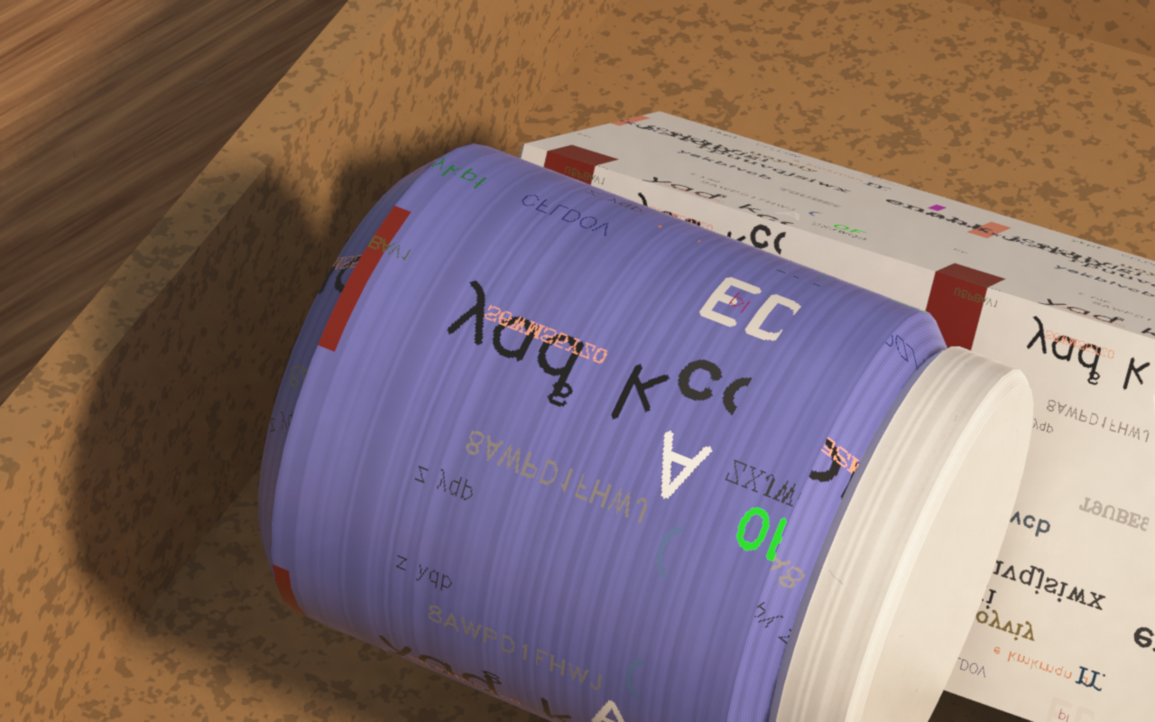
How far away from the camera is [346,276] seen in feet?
1.903

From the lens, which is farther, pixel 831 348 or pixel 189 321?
pixel 189 321

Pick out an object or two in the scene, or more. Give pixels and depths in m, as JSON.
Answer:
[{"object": "jar", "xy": [632, 461], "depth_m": 0.561}]

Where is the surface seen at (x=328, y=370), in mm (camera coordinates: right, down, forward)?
(-41, 2, 576)

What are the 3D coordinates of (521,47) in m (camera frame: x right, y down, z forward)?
(-0.013, -0.071, 0.796)

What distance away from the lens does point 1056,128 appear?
808mm

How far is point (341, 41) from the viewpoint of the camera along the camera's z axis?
2.364 feet

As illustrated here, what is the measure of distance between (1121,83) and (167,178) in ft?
0.729

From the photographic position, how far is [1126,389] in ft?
2.025

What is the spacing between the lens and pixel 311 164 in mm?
712

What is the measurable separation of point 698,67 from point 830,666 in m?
0.294

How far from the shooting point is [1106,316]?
624 millimetres

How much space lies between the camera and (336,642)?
0.699 metres

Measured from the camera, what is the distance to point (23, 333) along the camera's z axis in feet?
2.522

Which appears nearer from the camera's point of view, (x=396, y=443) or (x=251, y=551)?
(x=396, y=443)

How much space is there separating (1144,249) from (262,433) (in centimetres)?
20.1

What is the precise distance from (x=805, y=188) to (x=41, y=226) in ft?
0.668

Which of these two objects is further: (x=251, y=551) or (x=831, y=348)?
(x=251, y=551)
